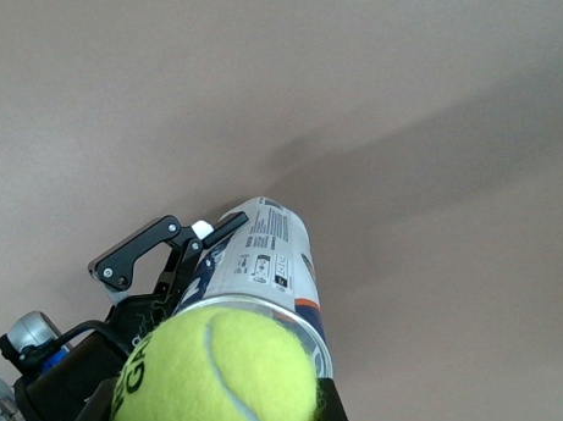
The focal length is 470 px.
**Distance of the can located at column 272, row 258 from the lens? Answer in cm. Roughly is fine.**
24 cm

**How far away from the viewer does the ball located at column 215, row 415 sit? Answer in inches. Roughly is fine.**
5 in

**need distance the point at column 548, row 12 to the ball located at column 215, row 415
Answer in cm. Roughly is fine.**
37 cm

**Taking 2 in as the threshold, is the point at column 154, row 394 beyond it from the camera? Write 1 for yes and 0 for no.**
1

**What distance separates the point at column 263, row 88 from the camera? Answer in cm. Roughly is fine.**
39 cm

